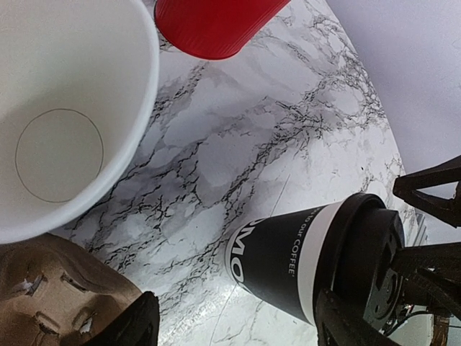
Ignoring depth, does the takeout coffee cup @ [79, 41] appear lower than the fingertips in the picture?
no
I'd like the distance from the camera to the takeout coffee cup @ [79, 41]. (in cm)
around 7.6 cm
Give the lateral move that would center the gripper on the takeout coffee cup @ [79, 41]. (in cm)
6.5 cm to the left
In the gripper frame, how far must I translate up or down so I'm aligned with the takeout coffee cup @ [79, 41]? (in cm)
10.7 cm up
